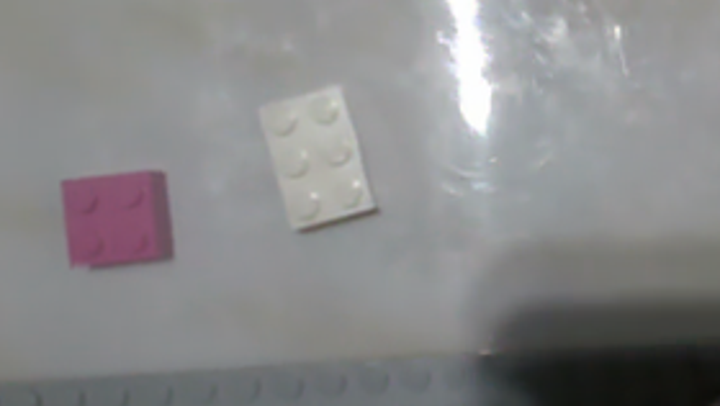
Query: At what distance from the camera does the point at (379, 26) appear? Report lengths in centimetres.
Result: 22.6cm
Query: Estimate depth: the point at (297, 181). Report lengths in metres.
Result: 0.219m
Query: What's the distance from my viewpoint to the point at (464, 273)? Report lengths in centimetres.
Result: 22.4cm
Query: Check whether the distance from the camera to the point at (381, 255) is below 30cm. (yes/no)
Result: yes
